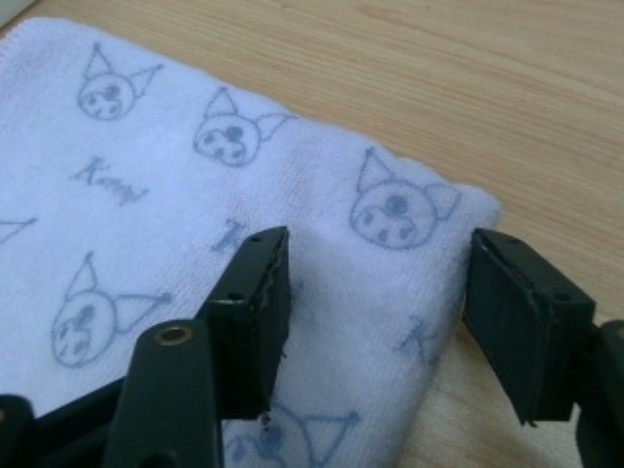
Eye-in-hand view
Question: What's the distance from my viewpoint to the surface at (574, 153)? Measure in meters.
Answer: 0.131 metres.

Question: Is it the case that the towel at (125, 225) is closer to the camera than the surface at (482, 67)? (Y/N)
Answer: Y.

Question: From this vantage point, how far off is the table at (613, 117)? Measure in meters.
Answer: 0.135 metres.

Question: Roughly how far is the table at (613, 117) from the towel at (125, 225) in the actual scene? Measure in meters.
Answer: 0.156 metres.

Question: Can you tell how far the surface at (43, 320) is from the camera? Measure in meters.
Answer: 0.107 metres.

Question: Check whether the distance from the camera to the surface at (348, 377) is below 0.15 metres. (Y/N)
Answer: Y.

Question: Figure out the depth difference between the surface at (59, 149) and the closer surface at (459, 213)
Measure in meters.
Answer: 0.034 metres.

Question: How much is the distance from the surface at (482, 67) to the surface at (574, 153)? Measure in meters.
Answer: 0.049 metres.

